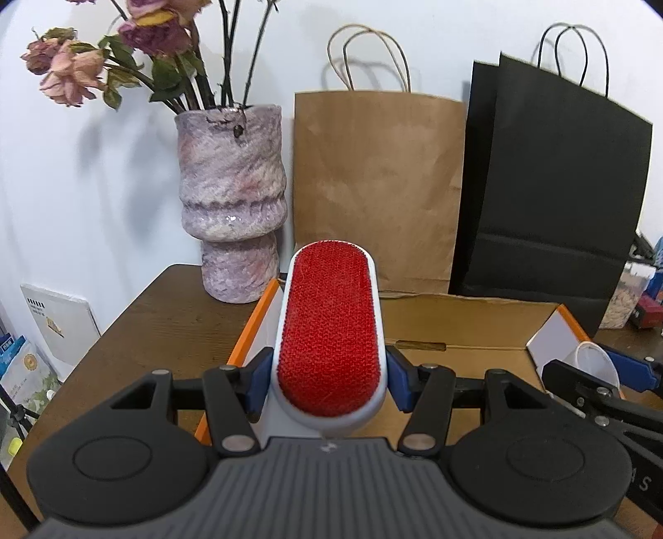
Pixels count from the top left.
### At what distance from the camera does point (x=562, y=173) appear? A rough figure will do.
26 cm

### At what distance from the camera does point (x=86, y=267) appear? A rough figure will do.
55 cm

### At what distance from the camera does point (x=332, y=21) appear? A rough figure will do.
30 cm

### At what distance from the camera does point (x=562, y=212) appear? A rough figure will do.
28 cm

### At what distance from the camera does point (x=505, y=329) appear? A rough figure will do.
31 cm

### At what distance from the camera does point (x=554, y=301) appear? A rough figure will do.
32 cm

